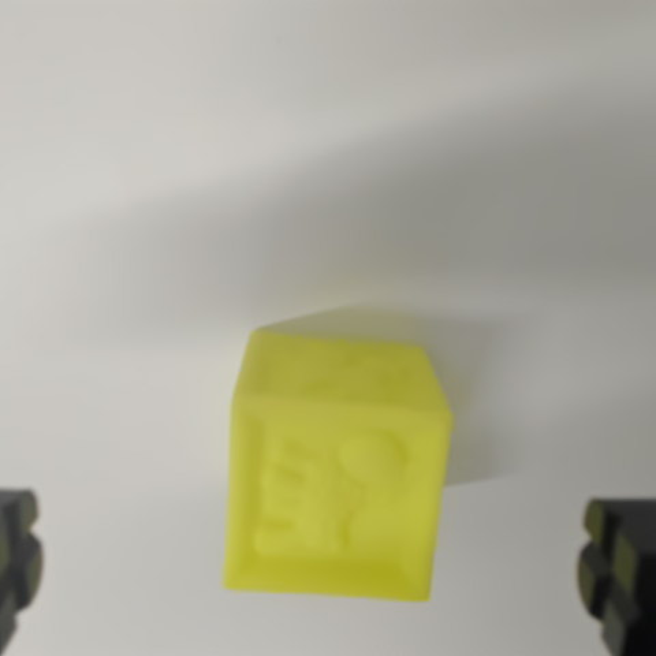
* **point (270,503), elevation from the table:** 5.3cm.
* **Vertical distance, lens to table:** 20.6cm.
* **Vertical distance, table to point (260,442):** 5.3cm.
